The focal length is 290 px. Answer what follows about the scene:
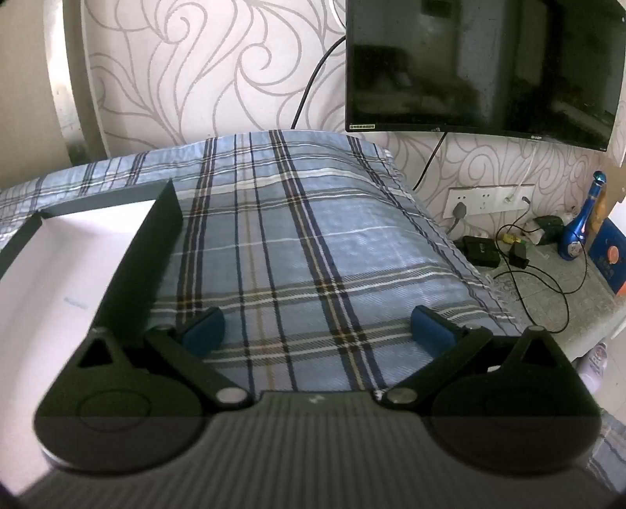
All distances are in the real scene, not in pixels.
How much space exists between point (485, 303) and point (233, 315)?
0.547 feet

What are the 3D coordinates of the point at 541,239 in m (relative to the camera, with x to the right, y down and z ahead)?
(0.729, -0.004, 0.741)

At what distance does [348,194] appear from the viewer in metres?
0.254

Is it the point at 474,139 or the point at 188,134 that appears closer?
the point at 188,134

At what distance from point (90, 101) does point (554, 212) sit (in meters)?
1.336

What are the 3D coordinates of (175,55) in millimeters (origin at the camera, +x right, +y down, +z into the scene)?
(-239, -313, 375)

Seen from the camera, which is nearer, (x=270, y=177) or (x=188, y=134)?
(x=270, y=177)

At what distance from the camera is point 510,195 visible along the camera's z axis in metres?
0.694

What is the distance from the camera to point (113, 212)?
20.5 centimetres

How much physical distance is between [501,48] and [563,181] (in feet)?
2.057

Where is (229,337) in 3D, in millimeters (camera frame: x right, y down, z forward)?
(-47, 51, 144)

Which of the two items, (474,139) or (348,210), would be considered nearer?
(348,210)

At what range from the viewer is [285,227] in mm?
218

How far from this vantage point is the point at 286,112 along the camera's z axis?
482mm

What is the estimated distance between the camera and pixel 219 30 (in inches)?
14.46

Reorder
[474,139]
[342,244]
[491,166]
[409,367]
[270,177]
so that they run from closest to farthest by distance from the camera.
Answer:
[409,367]
[342,244]
[270,177]
[474,139]
[491,166]

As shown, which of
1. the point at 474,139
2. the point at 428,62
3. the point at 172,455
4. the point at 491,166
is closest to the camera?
the point at 172,455

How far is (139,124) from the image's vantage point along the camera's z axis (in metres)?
0.434

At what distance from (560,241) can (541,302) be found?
0.290m

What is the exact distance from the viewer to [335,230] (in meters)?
0.215

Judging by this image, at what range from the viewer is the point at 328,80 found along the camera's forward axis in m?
0.458

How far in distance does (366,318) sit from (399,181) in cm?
23.5

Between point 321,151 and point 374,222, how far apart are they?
14.1 centimetres
